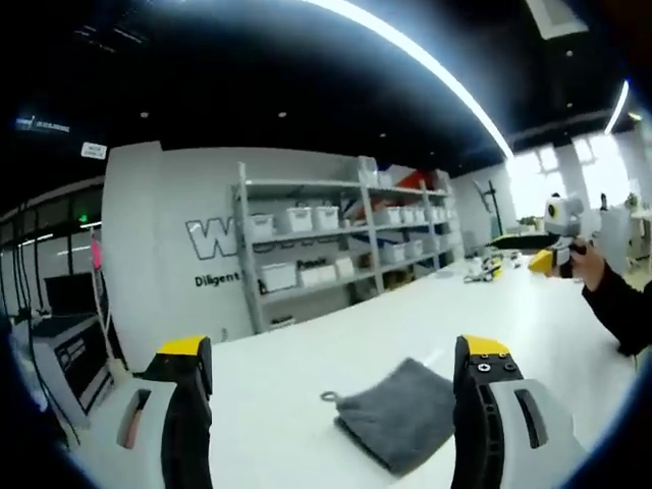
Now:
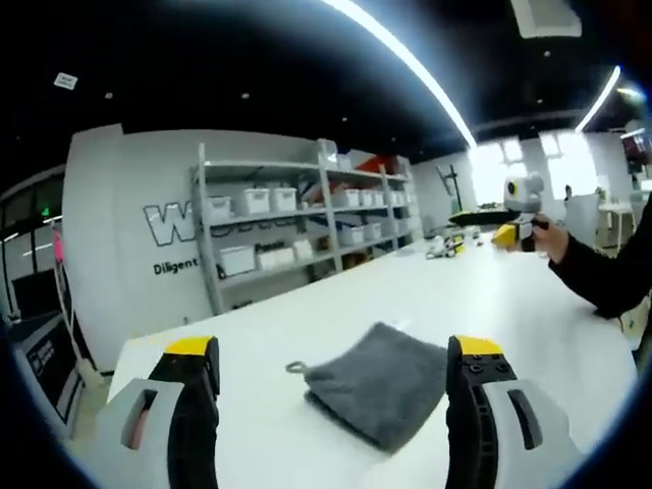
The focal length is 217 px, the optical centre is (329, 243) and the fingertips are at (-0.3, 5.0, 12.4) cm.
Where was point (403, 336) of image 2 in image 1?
[429, 373]
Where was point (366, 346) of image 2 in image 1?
[397, 379]
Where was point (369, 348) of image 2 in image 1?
[399, 381]
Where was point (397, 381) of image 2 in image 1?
[417, 415]
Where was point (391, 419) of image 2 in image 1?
[406, 448]
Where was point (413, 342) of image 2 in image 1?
[436, 379]
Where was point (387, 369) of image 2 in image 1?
[410, 404]
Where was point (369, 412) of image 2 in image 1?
[388, 440]
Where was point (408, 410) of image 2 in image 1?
[421, 442]
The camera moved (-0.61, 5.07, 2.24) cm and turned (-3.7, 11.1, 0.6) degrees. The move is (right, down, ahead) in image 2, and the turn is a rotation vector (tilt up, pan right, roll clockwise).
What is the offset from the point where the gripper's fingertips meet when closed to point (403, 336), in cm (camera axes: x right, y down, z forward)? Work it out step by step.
In image 1: (429, 373)
Lens distortion: too large to triangulate
Depth ~ 32.2 cm
Right of the camera ~ 12.3 cm
Down from the camera ~ 15.4 cm
Offset = (right, down, depth) - fingertips = (12.3, 15.4, 32.2) - (-0.3, 5.0, 12.4) = (12.6, 10.4, 19.8) cm
Between the fingers? no
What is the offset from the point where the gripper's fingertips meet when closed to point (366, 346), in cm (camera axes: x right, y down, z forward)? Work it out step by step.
In image 1: (397, 379)
Lens distortion: too large to triangulate
Depth ~ 32.1 cm
Right of the camera ~ 5.9 cm
Down from the camera ~ 16.7 cm
Offset = (right, down, depth) - fingertips = (5.9, 16.7, 32.1) - (-0.3, 5.0, 12.4) = (6.2, 11.7, 19.7) cm
Between the fingers? no
